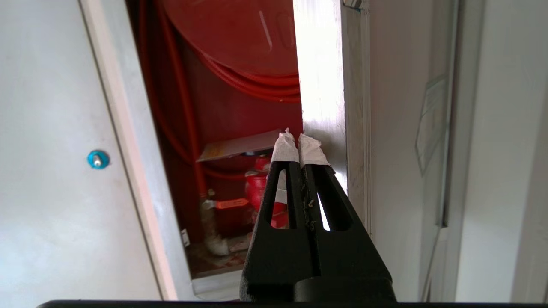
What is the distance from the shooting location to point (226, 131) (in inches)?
26.11

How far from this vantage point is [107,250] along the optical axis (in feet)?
2.413

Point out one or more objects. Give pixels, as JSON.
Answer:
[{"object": "card", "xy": [235, 148]}]

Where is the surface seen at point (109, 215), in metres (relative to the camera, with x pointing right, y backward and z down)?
(-0.427, -0.713, 0.154)

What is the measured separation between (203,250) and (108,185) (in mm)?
287

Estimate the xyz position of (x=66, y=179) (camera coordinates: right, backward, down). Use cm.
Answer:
(-50.6, -67.0, 5.8)

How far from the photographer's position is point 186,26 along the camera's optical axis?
504 millimetres

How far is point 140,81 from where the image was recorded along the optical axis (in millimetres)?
508

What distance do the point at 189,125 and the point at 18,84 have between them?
37.4 centimetres

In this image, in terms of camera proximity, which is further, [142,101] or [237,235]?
[237,235]

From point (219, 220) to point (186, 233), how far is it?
0.084 metres

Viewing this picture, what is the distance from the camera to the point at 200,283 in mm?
606

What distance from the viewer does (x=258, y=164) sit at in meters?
0.663

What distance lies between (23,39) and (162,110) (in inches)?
12.31

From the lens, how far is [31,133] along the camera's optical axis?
0.629 m

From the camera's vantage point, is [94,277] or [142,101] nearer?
[142,101]

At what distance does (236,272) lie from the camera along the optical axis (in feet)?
1.999
